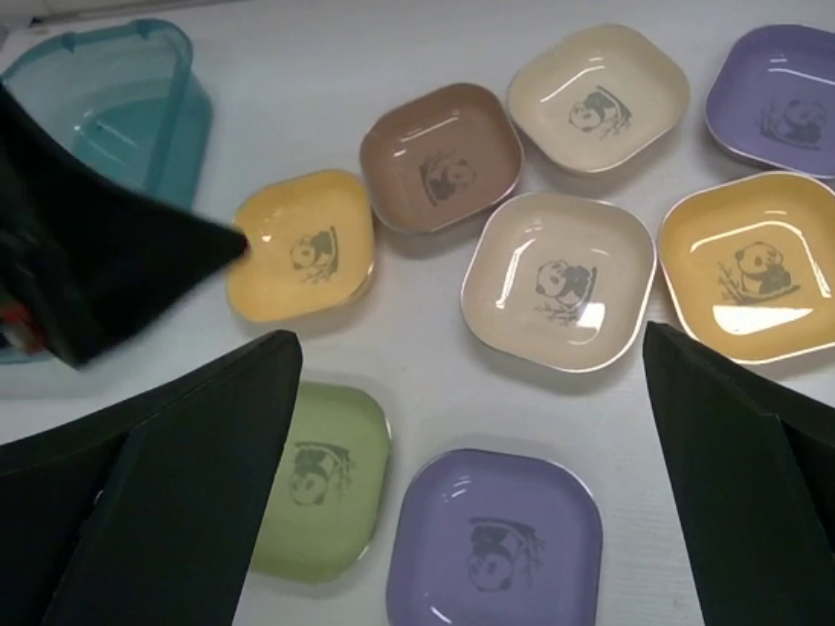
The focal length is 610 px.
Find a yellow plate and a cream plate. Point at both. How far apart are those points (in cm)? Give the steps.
Yellow plate: pixel (768, 263), depth ≈ 47.5 cm
Cream plate: pixel (560, 271), depth ≈ 51.2 cm
Offset across the image ≈ 16.1 cm
Depth offset = 51.2 - 47.5 = 3.7 cm
Total distance = sqrt(offset across the image^2 + depth offset^2) = sqrt(16.1^2 + 3.7^2) = 16.5 cm
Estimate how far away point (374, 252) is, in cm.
55.8
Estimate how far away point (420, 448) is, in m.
0.480
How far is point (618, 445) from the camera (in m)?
0.449
